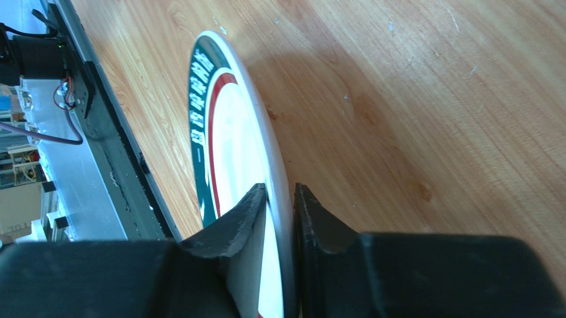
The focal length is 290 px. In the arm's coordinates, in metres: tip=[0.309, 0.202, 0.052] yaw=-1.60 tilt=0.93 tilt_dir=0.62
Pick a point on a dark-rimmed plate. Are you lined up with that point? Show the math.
Dark-rimmed plate: at (226, 132)
Going straight down, the gripper lands at: (319, 175)
Offset right in the picture ≈ -0.069 m
Offset up in the picture ≈ 0.025 m
Picture right, in the arm's axes = (cos(yaw), sin(yaw)) = (cos(-1.60), sin(-1.60)) = (-0.029, -1.000)
Picture up, in the arm's axes = (-sin(yaw), cos(yaw)) = (1.000, -0.029)
Move = offset right × picture right + offset up × picture up = -0.069 × (-0.029, -1.000) + 0.025 × (1.000, -0.029) = (0.027, 0.068) m
Goal = tip + move = (0.309, 0.202) + (0.027, 0.068) = (0.336, 0.270) m
Distance to move = √(0.027² + 0.068²) = 0.073 m
Lined up (within 0.02 m)? 0.073 ≥ 0.02, so no
